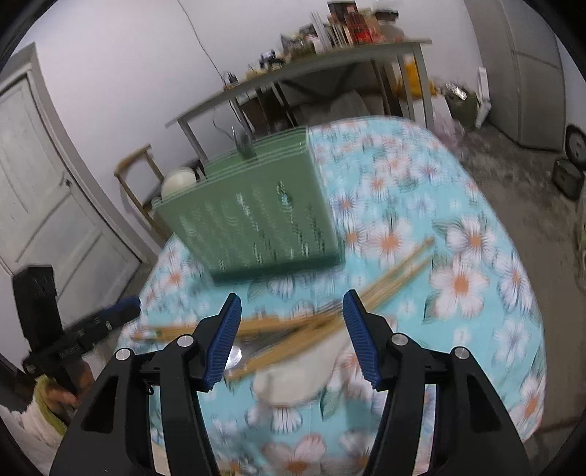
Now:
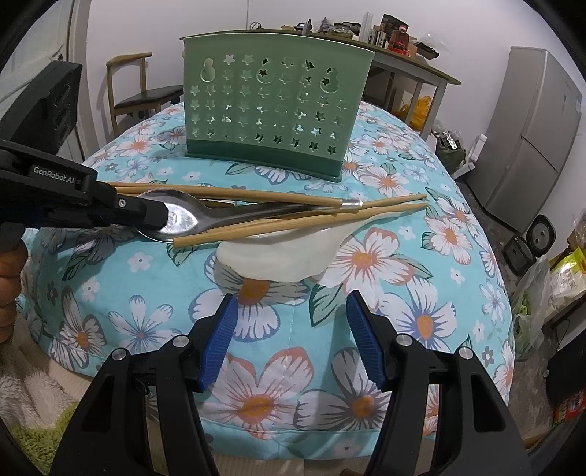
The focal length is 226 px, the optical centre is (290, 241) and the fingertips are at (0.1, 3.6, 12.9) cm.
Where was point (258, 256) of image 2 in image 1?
[281, 377]
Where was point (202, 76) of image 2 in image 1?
[186, 230]
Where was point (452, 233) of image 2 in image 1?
[463, 279]
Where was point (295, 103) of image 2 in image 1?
[269, 229]
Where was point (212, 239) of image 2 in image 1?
[250, 371]
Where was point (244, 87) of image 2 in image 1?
[223, 229]
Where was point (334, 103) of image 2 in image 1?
[301, 215]
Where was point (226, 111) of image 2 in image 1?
[224, 250]
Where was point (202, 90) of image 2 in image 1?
[194, 240]
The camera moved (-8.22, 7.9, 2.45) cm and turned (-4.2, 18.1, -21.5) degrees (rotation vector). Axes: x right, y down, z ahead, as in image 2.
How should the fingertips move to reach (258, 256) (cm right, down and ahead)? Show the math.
In image 1: (281, 377)
Lens distortion: too large to triangulate
Depth ≈ 14.0 cm
Right of the camera = (x - centre x) * depth / focal length = (258 - 290) * 14.0 / 226 = -2.0 cm
Down from the camera = (y - centre y) * depth / focal length = (256 - 241) * 14.0 / 226 = 0.9 cm
Offset = (right, down, depth) - fingertips = (-2.0, 0.9, 14.0) - (0.1, 3.6, 12.9) = (-2.1, -2.7, 1.1) cm
Would the fingertips close on that exact spot? no
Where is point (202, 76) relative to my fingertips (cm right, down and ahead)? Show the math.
In image 1: (186, 230)
Lens distortion: too large to triangulate
Depth ≈ 16.5 cm
Right of the camera ≈ -8.6 cm
Down from the camera ≈ -16.3 cm
Offset = (right, down, depth) - fingertips = (-8.6, -16.3, 16.5) - (0.1, 3.6, 12.9) = (-8.7, -19.9, 3.6) cm
Would the fingertips close on that exact spot? no
